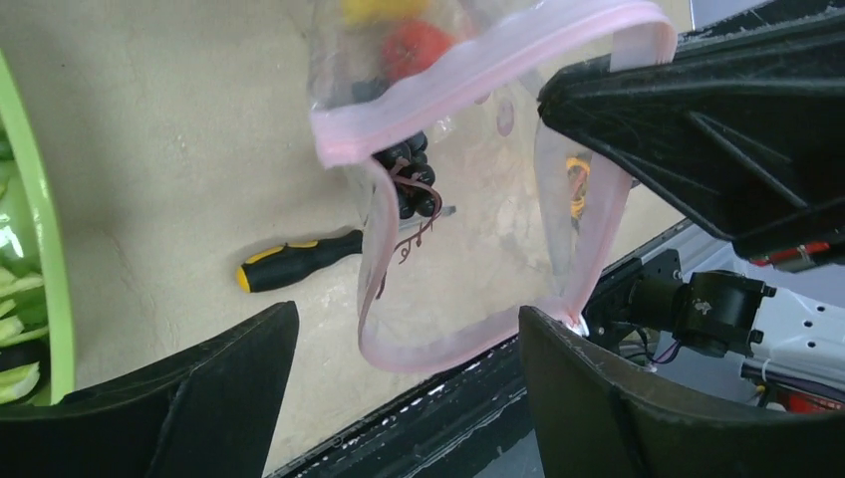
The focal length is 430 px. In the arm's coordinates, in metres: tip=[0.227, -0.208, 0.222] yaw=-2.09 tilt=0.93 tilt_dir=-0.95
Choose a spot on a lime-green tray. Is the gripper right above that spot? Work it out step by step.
Lime-green tray: pixel (13, 114)
Where the gripper would land: (288, 267)
Error right in the image ≈ -0.133 m
Error up in the image ≈ 0.078 m
Image right, in the arm's axes = (cos(yaw), sin(yaw)) = (cos(-2.09), sin(-2.09)) = (-0.496, -0.868)
Image up, in the arm's axes = (-sin(yaw), cos(yaw)) = (0.868, -0.496)
Move = error right · image right + error up · image up = -0.133 · (-0.496, -0.868) + 0.078 · (0.868, -0.496) = (0.134, 0.077) m
New position = tip + move = (0.227, -0.208) + (0.134, 0.077) = (0.361, -0.131) m
Distance to move = √(0.134² + 0.077²) = 0.155 m
Lined up (within 0.02 m)? 0.155 ≥ 0.02, so no
